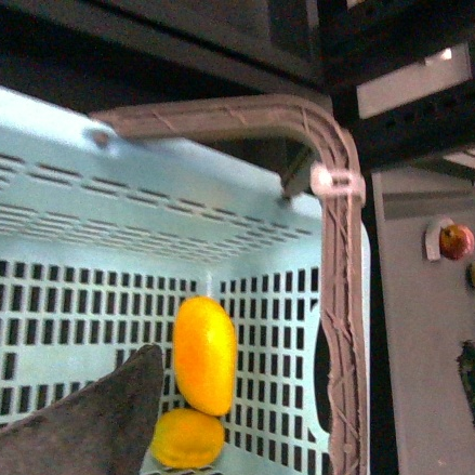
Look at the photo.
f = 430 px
i need to know: does the handle at column 341, row 326 go farther from the camera or closer to the camera when it's moved to the small round lemon at column 187, row 438?
Answer:
Farther.
Which direction, right or left, gets the long yellow mango at column 206, row 355 over to the handle at column 341, row 326?
Answer:
Right.
Horizontally, relative to the handle at column 341, row 326, is the small round lemon at column 187, row 438 left or right in the picture?
Answer:
Left.
what vertical direction in the picture gets the gripper closer to the small round lemon at column 187, row 438, down or up?
Answer:
Down.
In the photo, compared with the small round lemon at column 187, row 438, is the handle at column 341, row 326 down or up?
Answer:
Up.
If the small round lemon at column 187, row 438 were slid to the long yellow mango at column 206, row 355, which way would it move in the image, down or up?
Answer:
Up.
